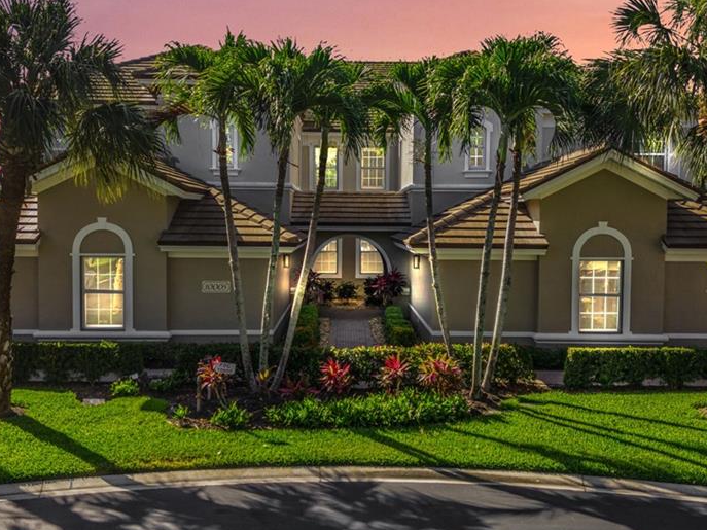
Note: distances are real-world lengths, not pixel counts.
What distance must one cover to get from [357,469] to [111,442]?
4222 millimetres

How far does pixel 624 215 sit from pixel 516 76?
6.81m

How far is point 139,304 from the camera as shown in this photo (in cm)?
1585

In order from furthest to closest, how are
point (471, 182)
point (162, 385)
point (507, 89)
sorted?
point (471, 182) > point (162, 385) > point (507, 89)

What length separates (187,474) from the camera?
945cm

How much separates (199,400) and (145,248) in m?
5.46

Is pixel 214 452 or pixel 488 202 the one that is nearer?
pixel 214 452

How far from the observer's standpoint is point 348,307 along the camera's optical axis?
1041 inches

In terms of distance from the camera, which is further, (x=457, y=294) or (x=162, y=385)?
(x=457, y=294)

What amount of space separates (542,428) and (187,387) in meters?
7.52

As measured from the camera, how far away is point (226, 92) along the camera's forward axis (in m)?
11.4

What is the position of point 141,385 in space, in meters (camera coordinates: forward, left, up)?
(13.57, 4.63, -2.63)

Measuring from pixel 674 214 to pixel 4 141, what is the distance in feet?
53.8

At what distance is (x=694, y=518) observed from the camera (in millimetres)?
8313

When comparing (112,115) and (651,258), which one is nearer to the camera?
(112,115)

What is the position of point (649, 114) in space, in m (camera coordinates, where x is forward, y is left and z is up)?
(12.00, -5.73, 2.91)

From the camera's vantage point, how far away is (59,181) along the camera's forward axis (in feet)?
51.3

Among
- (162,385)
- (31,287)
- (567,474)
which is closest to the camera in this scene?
(567,474)

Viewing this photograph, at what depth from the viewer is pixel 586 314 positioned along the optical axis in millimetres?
16529

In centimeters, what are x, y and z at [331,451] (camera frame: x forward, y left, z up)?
(1013, 35, -303)

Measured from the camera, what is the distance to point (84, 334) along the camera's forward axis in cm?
1575

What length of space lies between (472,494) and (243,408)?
5.03 metres

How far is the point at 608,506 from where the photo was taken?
8.63 metres
